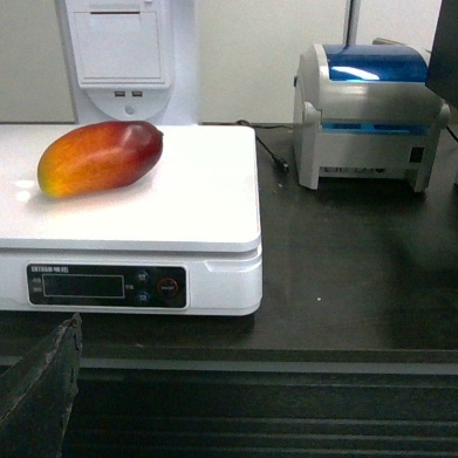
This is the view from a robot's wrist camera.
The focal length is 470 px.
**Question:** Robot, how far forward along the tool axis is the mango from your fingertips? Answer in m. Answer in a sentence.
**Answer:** The approach-axis offset between the TCP and the mango is 0.314 m.

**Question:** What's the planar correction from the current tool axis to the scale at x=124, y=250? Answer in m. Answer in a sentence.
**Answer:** To center the scale at x=124, y=250 on the tool axis, the gripper moves 0.092 m to the left and 0.135 m down.

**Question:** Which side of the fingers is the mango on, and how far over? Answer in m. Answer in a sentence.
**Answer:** The sideways correction needed to align the end effector with the mango is 0.121 m to the left.

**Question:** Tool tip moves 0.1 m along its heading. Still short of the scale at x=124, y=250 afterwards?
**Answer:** yes

